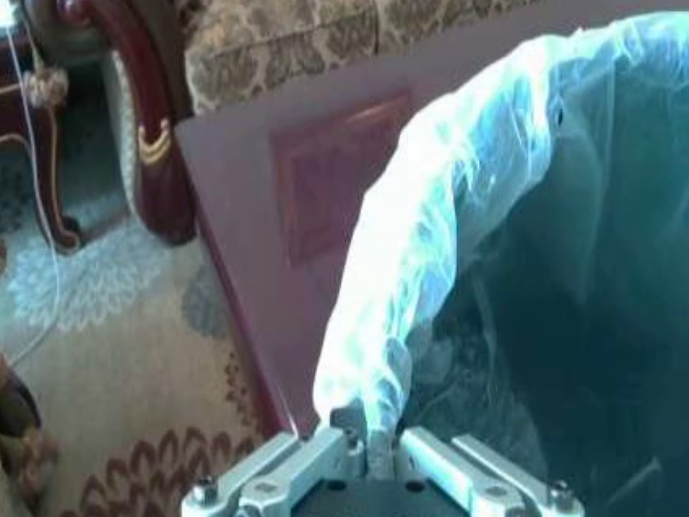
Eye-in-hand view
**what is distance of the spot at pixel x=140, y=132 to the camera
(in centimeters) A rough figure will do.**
128

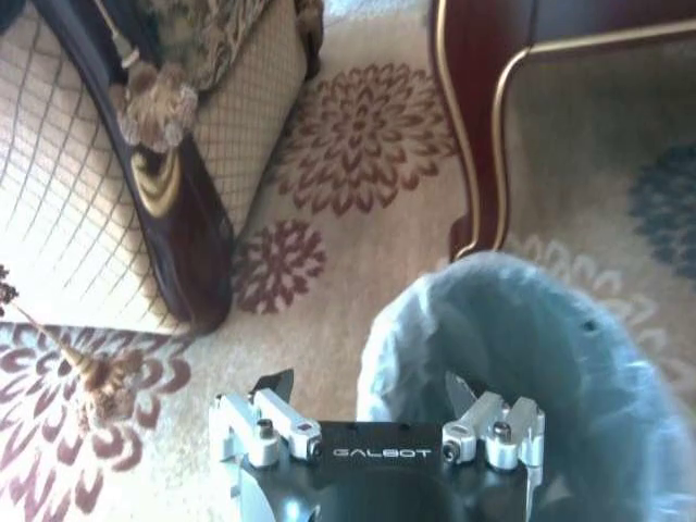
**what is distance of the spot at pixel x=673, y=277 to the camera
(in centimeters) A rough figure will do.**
57

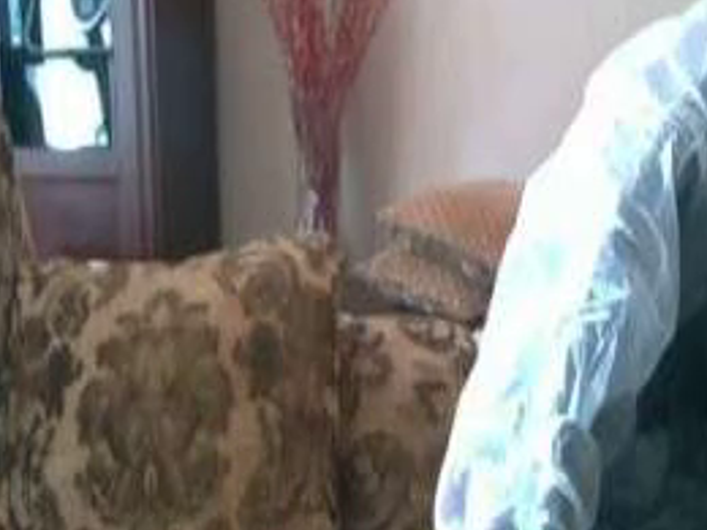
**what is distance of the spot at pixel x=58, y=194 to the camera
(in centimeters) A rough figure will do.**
230

